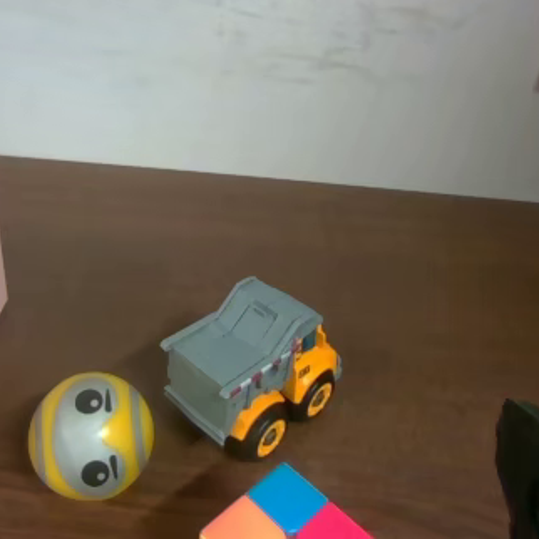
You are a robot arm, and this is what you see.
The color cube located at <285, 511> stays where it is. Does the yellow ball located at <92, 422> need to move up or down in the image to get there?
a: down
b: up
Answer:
a
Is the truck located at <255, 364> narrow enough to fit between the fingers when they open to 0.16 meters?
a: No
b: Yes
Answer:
b
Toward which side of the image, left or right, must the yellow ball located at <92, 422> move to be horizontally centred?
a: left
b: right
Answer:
b
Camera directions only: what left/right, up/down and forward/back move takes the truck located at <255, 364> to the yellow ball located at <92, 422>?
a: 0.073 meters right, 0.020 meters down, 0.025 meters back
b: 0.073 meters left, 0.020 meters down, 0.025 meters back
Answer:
b
